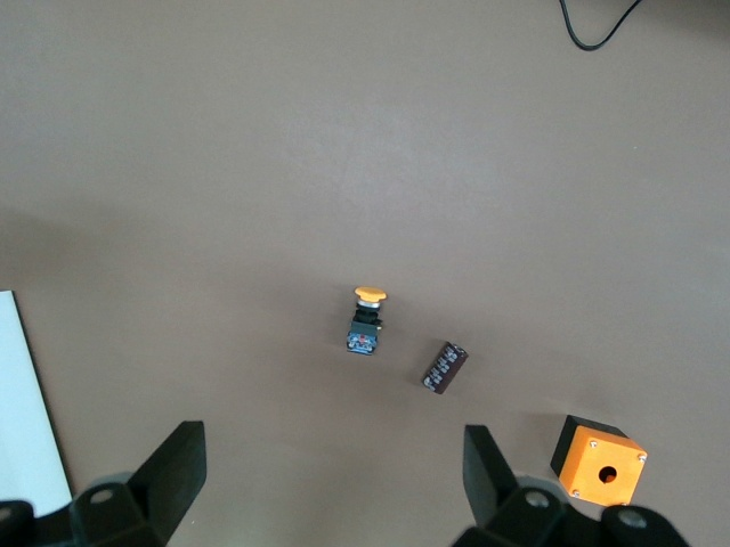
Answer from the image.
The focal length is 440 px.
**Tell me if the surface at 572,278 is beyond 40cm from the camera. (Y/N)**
Y

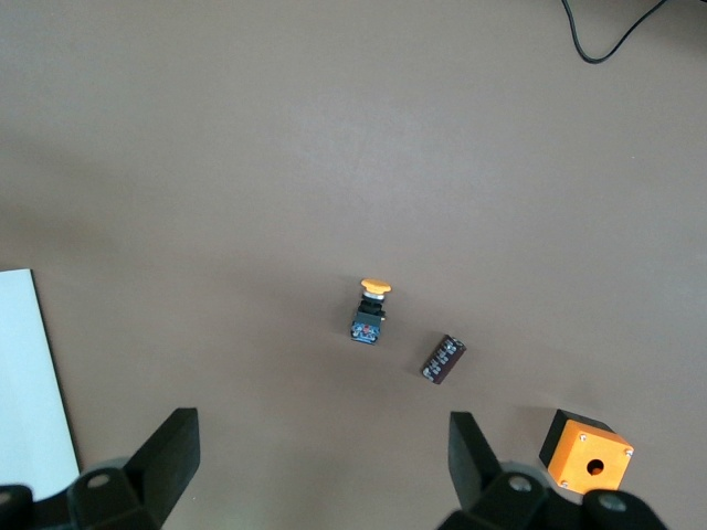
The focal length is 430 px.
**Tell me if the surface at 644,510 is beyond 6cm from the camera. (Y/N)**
Y

